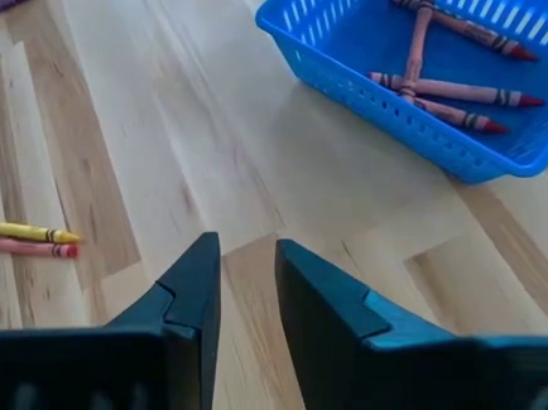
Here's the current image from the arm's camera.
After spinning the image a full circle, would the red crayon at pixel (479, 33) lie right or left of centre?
Right
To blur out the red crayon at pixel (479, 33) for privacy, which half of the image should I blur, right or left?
Right
